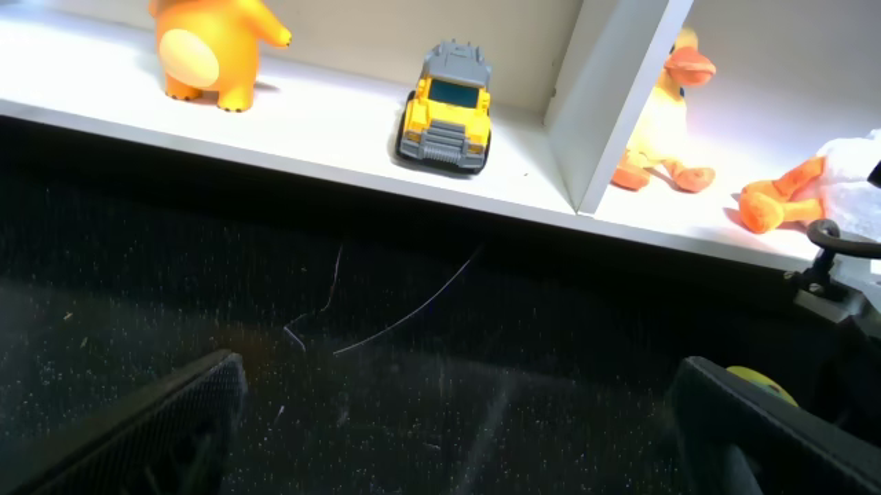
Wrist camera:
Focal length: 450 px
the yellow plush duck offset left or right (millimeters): right by 158
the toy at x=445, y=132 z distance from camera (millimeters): 279
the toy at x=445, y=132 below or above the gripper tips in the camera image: above
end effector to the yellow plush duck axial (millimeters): 287
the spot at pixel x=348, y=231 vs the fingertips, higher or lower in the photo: higher
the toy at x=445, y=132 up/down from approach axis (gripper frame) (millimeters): up by 15
